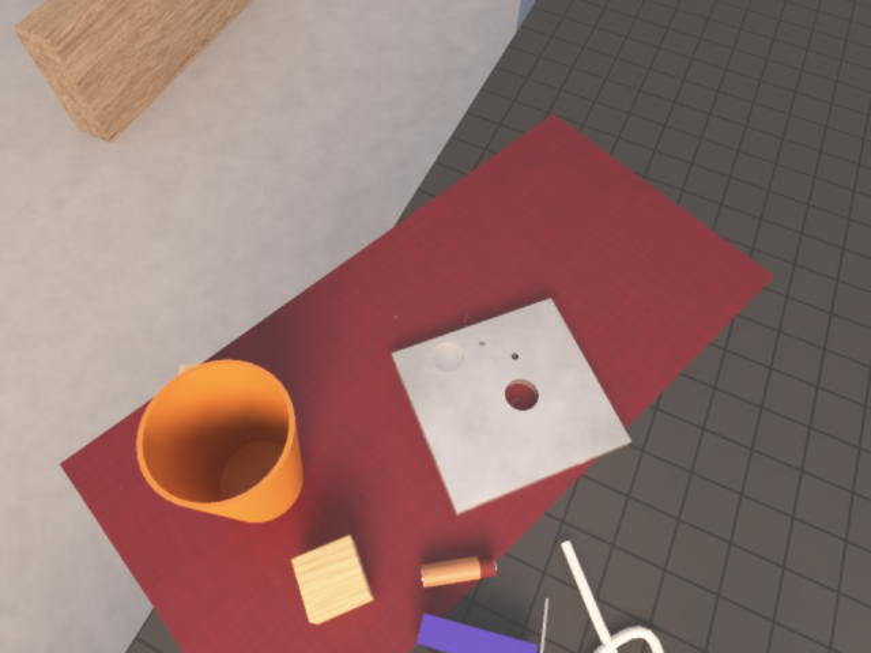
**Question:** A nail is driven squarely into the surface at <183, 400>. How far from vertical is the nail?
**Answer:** approximately 83 degrees

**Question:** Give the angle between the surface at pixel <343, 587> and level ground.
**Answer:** approximately 0 degrees

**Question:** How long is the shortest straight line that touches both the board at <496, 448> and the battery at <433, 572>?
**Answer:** approximately 1.2 inches

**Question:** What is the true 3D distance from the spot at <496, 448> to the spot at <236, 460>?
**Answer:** approximately 7.6 inches

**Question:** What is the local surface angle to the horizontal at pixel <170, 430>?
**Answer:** approximately 83 degrees

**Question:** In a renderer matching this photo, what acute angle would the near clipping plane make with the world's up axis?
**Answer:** approximately 62 degrees

